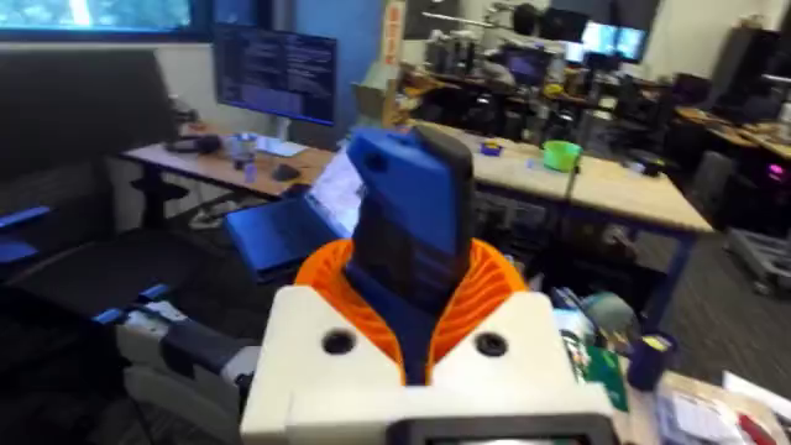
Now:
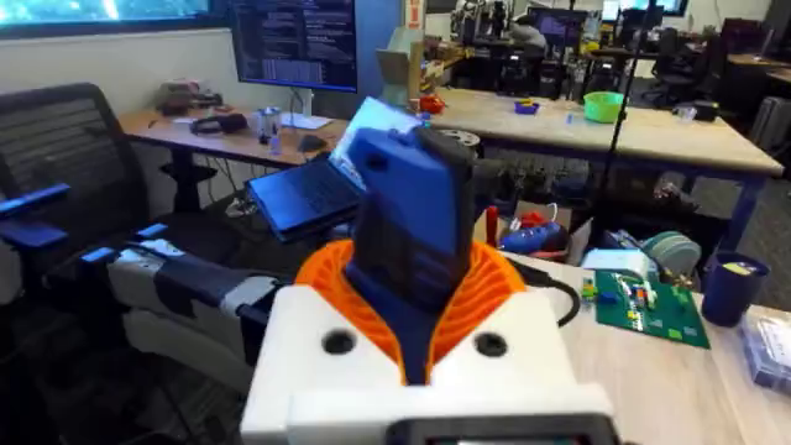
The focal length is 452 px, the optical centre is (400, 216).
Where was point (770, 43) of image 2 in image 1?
[715, 99]
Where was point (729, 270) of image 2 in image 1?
[648, 344]
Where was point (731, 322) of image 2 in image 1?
[648, 388]
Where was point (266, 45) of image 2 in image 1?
[247, 71]
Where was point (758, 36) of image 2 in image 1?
[704, 91]
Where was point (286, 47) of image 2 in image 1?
[266, 76]
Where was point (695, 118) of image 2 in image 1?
[641, 172]
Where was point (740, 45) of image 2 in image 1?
[688, 99]
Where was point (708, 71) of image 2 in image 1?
[659, 121]
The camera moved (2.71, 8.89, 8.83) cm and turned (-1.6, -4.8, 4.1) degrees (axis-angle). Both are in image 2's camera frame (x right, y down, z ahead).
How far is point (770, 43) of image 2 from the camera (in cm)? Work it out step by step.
In image 1: (715, 99)
Lens distortion: small
Without the rotation = (715, 99) rotated by (1.6, 4.8, -4.1) degrees = (767, 52)
Parallax in y = 52 - 43 = 9 px, too small to triangulate
Depth ≈ 545.9 cm
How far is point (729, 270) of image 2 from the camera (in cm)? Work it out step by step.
In image 1: (648, 344)
Lens distortion: small
Without the rotation = (648, 344) rotated by (1.6, 4.8, -4.1) degrees = (706, 317)
Parallax in y = 317 - 270 = 47 px
Pixels from centre = 317 - 216 = 101 px
Depth = (focal length · move down - pixels from centre · move ahead) / parallax = (452 · 8.89 - 101 · 8.83) / 47 = (4018.28 - 891.83) / 47 = 3126.45 / 47 = 66.5 cm
